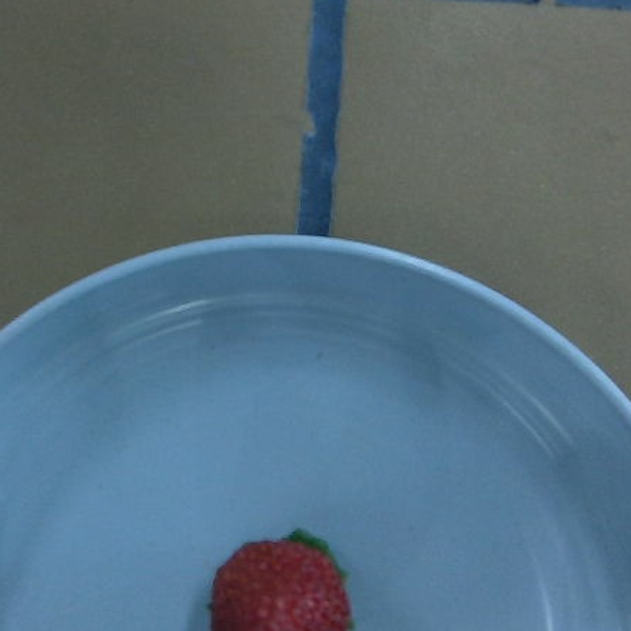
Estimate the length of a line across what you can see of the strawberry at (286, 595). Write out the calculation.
True span ≈ 3.3 cm
Endpoints: (212, 595), (346, 595)
Span in the image = 346 - 212 = 134 px
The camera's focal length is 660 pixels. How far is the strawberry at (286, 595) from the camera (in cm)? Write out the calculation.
Depth = focal length · true span / span in the image = 660 · 3.3 / 134 = 16.3 cm
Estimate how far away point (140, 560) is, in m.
0.17
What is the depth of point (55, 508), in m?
0.17
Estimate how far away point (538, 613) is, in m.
0.16
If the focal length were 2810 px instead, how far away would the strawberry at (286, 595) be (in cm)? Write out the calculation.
Depth = focal length · true span / span in the image = 2810 · 3.3 / 134 = 69.2 cm
